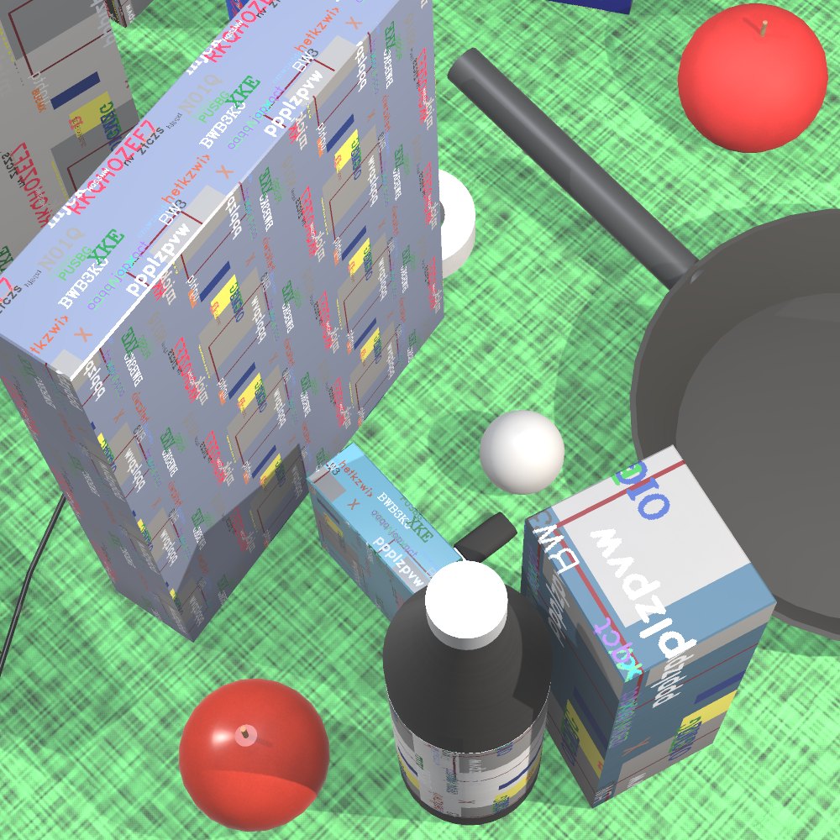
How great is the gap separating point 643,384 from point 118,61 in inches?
12.06

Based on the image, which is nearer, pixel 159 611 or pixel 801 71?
pixel 159 611

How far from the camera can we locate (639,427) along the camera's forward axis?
0.835 meters

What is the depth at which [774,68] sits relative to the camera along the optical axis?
2.932ft

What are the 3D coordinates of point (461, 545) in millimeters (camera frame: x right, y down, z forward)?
(21, 63, 847)

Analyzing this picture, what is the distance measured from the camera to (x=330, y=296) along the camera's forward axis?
29.73 inches

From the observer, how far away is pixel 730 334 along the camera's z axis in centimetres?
90.0

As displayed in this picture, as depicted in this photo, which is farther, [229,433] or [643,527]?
[229,433]

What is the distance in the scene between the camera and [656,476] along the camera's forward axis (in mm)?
655

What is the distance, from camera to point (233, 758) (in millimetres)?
748

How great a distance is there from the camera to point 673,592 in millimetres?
634

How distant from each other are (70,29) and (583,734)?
15.93 inches

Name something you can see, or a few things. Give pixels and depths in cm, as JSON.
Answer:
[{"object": "bottle", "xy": [468, 694], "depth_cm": 64.6}, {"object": "box", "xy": [640, 621], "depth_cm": 63.0}]

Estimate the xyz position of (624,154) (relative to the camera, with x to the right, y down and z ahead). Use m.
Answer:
(0.115, -0.149, 0.958)

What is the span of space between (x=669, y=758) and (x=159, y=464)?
10.99 inches

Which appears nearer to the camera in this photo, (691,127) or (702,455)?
(702,455)

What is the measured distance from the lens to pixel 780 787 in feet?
2.616

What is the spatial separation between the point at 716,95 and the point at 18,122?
36.3 centimetres
